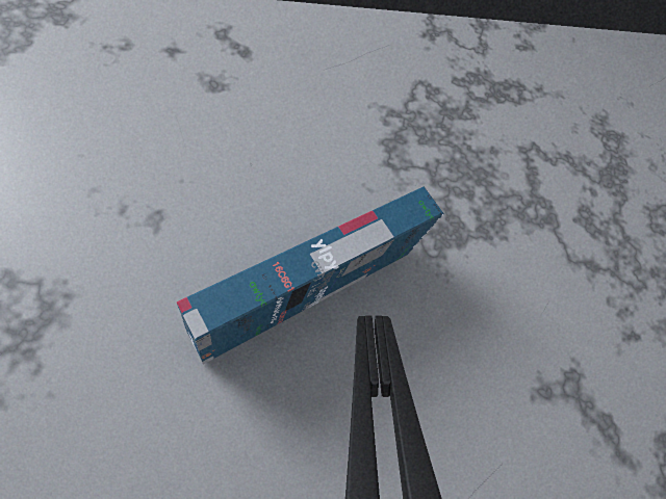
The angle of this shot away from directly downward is 27°.
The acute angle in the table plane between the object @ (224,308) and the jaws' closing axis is 32°.
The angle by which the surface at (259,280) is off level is 0°.
